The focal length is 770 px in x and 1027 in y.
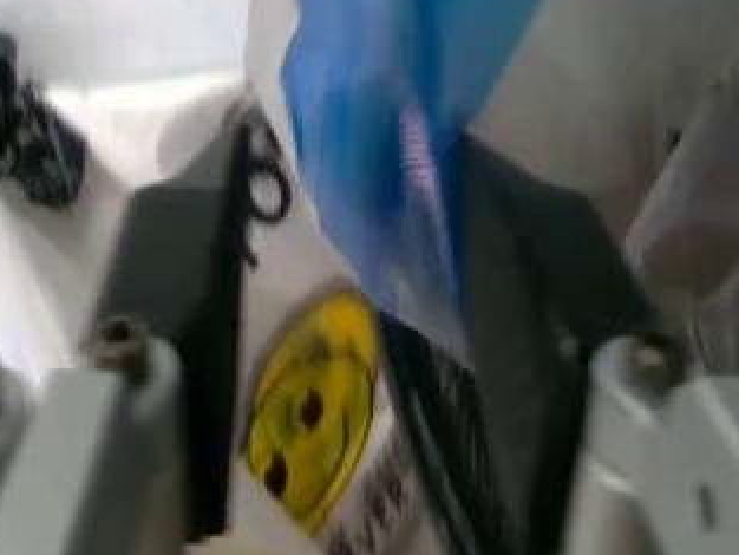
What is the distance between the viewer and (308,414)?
43.2 centimetres

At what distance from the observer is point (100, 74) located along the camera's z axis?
1.369 ft

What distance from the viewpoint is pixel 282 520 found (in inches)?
14.89

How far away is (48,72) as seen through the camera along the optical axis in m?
0.406

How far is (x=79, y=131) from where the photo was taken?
39.0 centimetres

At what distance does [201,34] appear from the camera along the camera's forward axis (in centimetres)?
44.4

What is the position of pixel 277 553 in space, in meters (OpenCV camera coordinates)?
(-0.045, 0.098, 0.373)

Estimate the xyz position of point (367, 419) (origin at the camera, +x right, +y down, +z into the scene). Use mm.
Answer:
(-3, 58, 433)

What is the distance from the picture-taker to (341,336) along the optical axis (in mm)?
426

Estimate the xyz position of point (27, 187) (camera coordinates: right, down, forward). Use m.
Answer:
(-0.172, -0.033, 0.369)

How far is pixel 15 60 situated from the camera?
38.0 centimetres

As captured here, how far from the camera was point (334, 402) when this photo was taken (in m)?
0.432
